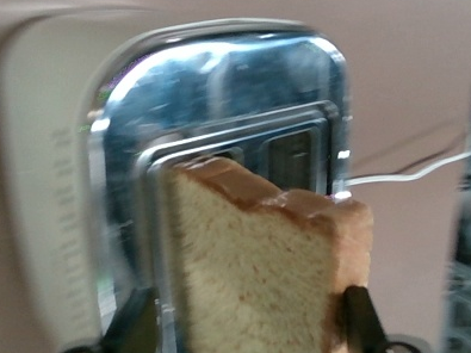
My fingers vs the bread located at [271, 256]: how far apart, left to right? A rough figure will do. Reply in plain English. Approximately 7mm right.
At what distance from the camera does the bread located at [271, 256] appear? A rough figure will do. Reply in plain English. Its depth is about 159mm.
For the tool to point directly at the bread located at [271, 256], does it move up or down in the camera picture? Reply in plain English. It's up.
